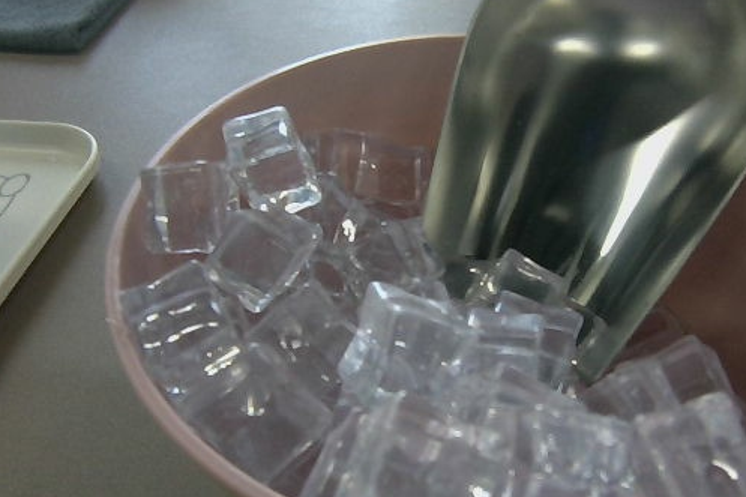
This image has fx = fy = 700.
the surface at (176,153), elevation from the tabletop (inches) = 4
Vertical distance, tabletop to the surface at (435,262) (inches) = 2
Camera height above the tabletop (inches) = 8
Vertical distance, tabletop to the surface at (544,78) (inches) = 4
